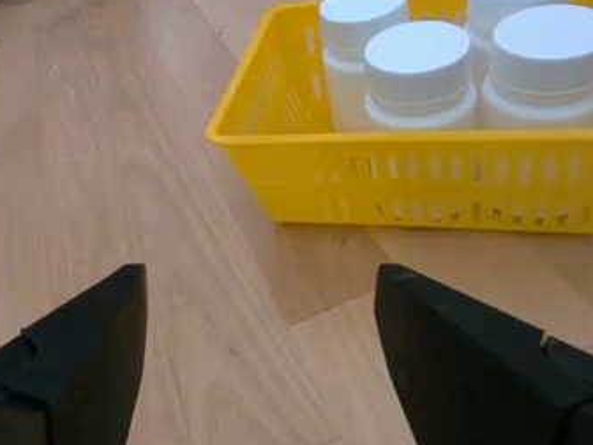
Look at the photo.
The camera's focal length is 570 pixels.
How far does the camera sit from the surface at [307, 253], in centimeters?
Around 24.8 centimeters
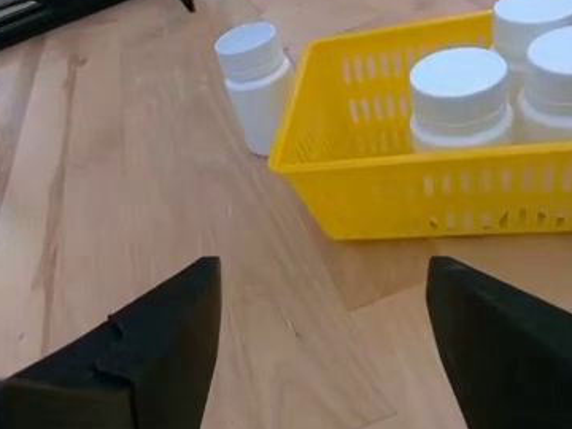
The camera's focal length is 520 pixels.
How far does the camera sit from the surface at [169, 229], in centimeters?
Around 29.1 centimeters
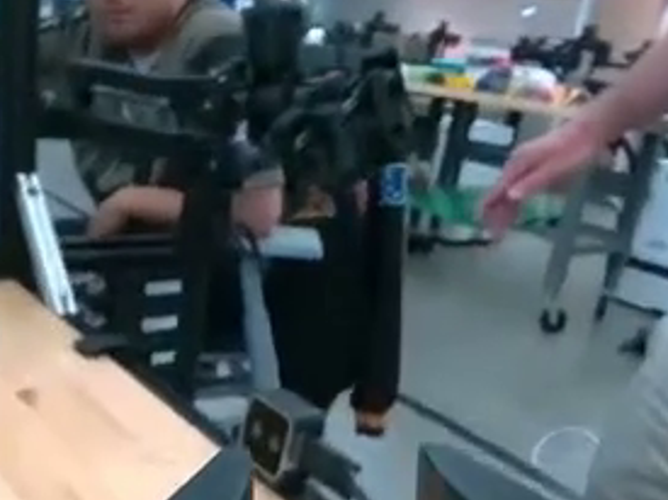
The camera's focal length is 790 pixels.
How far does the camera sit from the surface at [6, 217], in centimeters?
Around 76.3 centimeters
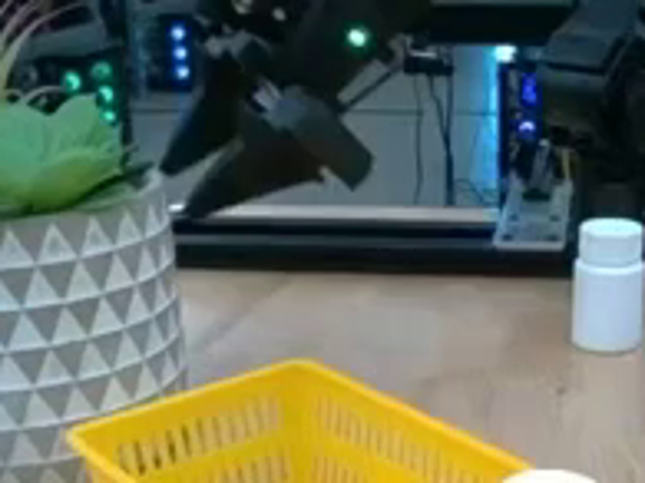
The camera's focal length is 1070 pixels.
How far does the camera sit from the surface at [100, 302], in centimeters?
Around 47.1 centimeters
